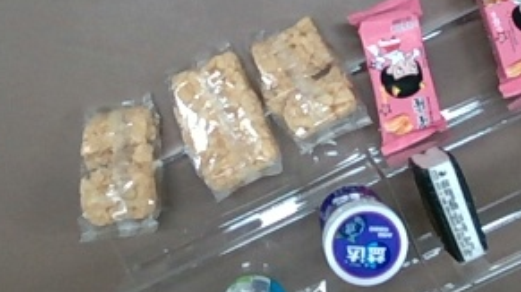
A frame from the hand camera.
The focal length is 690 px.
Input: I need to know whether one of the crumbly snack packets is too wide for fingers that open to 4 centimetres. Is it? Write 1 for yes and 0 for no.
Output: 1
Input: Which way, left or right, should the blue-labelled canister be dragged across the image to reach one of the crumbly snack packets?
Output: left
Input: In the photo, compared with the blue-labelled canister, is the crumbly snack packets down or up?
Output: up
